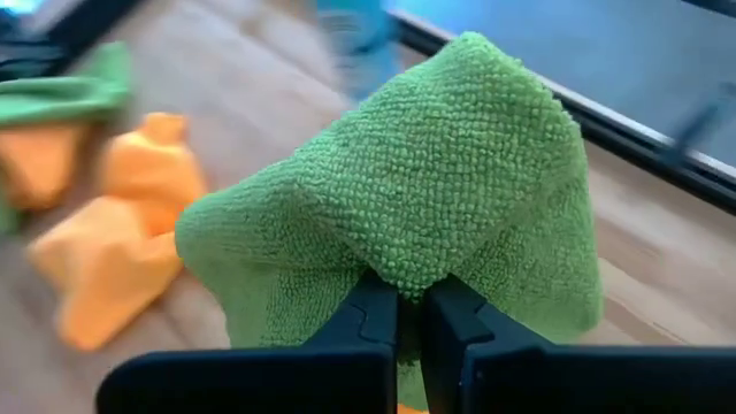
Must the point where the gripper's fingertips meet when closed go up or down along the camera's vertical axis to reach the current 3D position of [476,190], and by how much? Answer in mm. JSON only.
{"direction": "up", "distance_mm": 23}

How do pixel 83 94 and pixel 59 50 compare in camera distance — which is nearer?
pixel 83 94

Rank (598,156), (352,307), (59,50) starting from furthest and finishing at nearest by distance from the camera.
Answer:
(59,50) > (598,156) > (352,307)

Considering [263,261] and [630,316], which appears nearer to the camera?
[263,261]

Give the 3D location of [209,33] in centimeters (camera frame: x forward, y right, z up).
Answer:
(52.4, -23.2, 24.6)

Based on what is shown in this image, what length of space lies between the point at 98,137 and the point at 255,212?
510 millimetres

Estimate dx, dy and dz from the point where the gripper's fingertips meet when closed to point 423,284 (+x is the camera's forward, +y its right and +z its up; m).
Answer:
(-0.024, 0.001, 0.001)

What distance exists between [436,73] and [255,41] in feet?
1.56

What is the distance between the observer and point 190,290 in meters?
0.39

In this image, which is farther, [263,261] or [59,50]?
[59,50]

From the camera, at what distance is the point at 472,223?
0.298ft

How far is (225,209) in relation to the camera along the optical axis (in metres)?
0.12

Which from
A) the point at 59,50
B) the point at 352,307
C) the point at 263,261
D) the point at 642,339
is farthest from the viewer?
the point at 59,50

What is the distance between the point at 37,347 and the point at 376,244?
491mm

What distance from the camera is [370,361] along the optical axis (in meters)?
0.04

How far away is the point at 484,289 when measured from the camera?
10.4cm

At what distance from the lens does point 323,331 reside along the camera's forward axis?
64 mm

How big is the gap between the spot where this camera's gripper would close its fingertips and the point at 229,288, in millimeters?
63

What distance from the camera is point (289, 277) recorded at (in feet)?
0.37

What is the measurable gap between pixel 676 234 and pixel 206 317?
1.455 ft

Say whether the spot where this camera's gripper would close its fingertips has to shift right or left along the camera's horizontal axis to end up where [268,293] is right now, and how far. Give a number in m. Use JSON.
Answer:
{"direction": "left", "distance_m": 0.043}

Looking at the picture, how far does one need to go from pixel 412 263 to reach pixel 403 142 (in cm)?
3.1

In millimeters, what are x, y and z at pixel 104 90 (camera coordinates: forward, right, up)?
(467, -342, 149)

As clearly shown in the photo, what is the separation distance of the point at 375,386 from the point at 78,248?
437mm

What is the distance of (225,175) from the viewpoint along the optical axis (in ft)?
1.41

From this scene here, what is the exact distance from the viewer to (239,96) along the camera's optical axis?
47.0cm

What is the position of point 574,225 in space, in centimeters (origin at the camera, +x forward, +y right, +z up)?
(10.8, 5.8, -0.5)
